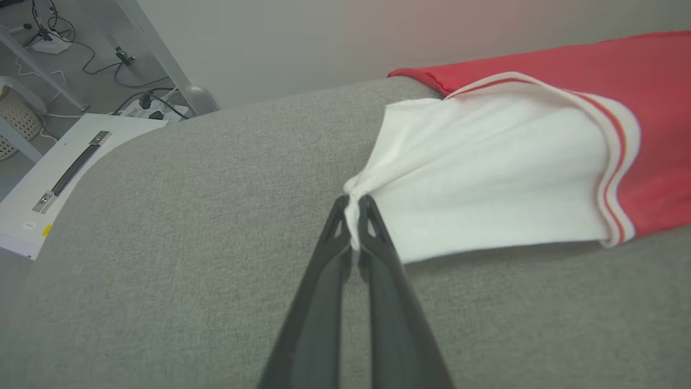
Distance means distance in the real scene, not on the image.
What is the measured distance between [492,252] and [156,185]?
241mm

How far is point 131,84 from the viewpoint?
2.811ft

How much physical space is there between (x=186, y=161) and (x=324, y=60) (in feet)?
1.018

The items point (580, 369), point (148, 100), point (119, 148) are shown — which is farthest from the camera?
point (148, 100)

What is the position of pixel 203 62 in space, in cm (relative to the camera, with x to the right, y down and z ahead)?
(-22.9, -20.0, 41.9)

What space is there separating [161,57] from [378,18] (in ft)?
1.107

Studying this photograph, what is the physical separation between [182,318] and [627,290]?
0.240 meters

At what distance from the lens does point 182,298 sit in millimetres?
152

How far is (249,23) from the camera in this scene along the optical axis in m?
0.378

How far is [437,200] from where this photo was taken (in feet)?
0.469

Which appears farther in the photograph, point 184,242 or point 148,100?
point 148,100

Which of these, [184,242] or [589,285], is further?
[184,242]

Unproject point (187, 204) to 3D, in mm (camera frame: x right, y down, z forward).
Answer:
(-113, 13, 188)

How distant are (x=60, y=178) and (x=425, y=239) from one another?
638 millimetres

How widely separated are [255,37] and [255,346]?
1.363 feet

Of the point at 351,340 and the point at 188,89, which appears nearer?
the point at 351,340

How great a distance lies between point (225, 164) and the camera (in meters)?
0.204

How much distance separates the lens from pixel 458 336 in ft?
0.415

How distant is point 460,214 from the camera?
14.5cm

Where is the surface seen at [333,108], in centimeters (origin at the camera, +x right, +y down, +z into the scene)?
(-0.9, -6.8, 22.9)

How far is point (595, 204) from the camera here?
0.146 meters

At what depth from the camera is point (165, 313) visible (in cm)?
14.8

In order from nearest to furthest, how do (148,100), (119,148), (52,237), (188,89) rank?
1. (52,237)
2. (119,148)
3. (188,89)
4. (148,100)
